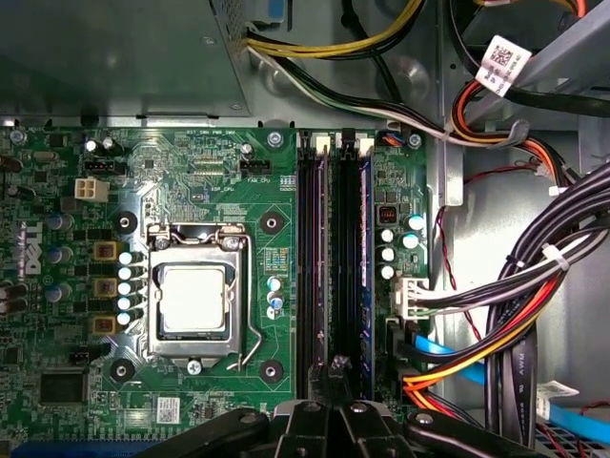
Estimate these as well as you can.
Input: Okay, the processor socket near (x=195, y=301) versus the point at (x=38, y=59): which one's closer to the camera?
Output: The point at (x=38, y=59).
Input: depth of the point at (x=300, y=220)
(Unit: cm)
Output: 19.3 centimeters.
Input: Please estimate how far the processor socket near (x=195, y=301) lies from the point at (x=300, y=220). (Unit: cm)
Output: 6.6 centimeters.
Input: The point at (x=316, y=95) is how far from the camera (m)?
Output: 0.192 meters.
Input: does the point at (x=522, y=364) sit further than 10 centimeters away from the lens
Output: Yes.
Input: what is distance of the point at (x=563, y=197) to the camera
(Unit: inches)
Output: 5.7 inches.
